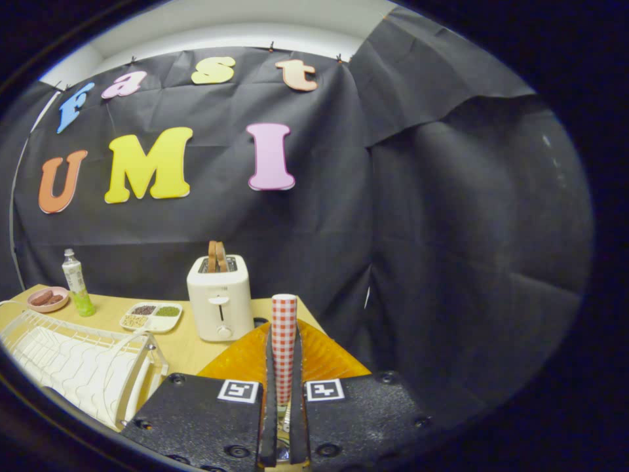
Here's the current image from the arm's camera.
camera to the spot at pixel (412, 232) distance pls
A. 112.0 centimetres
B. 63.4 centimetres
B

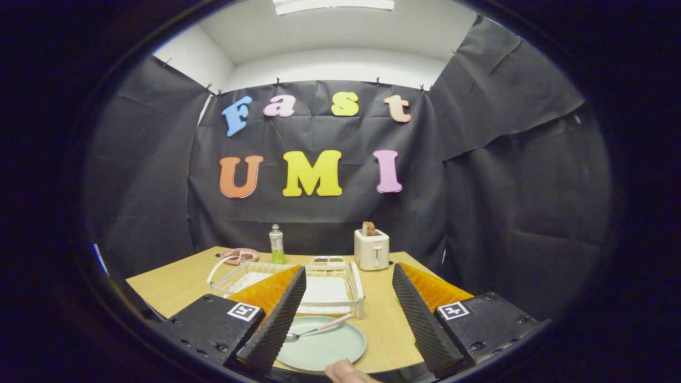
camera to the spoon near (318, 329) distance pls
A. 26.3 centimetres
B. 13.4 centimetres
A

